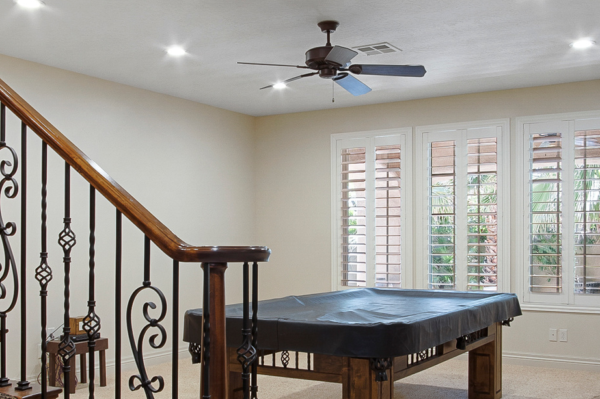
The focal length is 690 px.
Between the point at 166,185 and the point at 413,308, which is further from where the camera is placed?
the point at 166,185

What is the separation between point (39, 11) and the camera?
14.4ft

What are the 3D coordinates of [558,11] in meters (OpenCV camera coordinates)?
(1.61, -1.17, 4.41)

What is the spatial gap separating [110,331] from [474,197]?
3659 millimetres

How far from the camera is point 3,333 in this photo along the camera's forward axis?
2.31 metres

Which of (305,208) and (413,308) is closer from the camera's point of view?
(413,308)

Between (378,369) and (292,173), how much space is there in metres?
4.63

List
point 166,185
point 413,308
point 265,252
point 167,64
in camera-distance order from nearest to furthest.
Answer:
point 265,252 → point 413,308 → point 167,64 → point 166,185

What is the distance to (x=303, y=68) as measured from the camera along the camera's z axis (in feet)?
18.6

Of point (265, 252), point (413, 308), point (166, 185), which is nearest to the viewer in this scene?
point (265, 252)

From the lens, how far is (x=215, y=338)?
1815 mm

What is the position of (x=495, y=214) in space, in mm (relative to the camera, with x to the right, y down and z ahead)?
(1873, 155, 6677)

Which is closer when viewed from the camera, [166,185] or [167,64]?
[167,64]

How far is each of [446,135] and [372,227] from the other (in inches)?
47.9

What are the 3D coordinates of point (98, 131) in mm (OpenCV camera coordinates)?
(-1793, -597, 6157)

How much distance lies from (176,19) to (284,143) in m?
3.53

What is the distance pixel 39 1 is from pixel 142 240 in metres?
2.66

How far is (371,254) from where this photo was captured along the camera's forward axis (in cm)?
731

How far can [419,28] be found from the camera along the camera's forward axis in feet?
15.6

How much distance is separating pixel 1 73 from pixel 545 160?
4.78 metres

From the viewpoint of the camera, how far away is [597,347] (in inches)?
245

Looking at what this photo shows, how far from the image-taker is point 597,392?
5.39 m

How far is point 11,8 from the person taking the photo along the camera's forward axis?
432 centimetres
